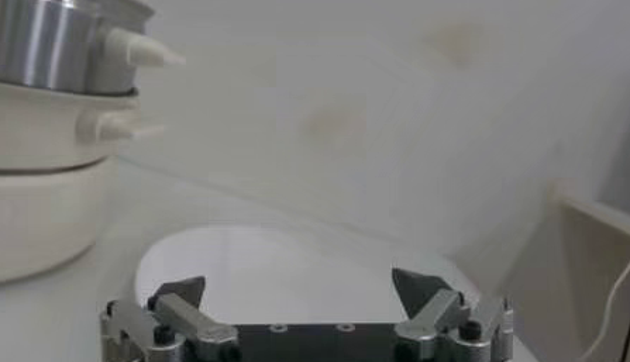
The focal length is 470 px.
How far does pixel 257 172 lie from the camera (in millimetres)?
719

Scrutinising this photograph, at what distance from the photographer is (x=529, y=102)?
734mm

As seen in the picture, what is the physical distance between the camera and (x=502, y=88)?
0.727 m

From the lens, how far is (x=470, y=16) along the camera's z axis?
703mm

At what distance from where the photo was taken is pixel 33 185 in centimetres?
30.1

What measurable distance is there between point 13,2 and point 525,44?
68.1cm

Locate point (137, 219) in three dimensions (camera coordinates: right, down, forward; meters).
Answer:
(-0.200, 0.043, 0.509)

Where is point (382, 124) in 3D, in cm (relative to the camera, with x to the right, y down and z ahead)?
(10.2, -8.7, 72.3)

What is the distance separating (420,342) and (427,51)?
62.4cm

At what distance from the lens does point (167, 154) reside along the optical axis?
0.702 meters

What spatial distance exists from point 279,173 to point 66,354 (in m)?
0.471

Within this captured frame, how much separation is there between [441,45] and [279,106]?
0.259 metres

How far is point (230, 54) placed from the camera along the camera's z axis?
2.267 ft

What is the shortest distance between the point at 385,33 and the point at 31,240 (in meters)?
0.557

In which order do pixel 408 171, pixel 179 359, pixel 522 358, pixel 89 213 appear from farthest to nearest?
pixel 408 171 → pixel 522 358 → pixel 89 213 → pixel 179 359

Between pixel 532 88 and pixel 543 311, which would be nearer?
pixel 532 88

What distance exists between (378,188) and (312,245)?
0.764ft

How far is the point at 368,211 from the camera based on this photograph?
746 mm

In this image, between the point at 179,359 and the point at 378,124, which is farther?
the point at 378,124

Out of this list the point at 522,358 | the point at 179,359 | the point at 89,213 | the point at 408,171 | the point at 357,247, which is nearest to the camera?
the point at 179,359

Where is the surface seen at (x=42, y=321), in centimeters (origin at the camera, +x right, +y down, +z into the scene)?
(-18.3, 9.5, 29.8)

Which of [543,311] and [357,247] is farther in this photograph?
[543,311]

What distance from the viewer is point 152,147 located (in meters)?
0.699
